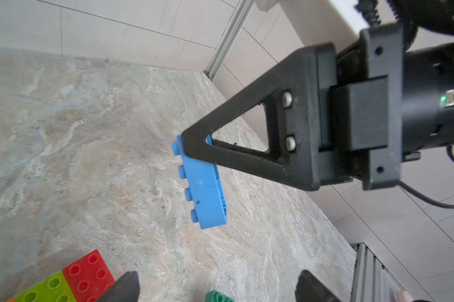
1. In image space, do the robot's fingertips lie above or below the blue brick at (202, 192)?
below
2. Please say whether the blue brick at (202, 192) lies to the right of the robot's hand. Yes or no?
no
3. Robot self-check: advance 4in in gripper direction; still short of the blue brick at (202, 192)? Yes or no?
no
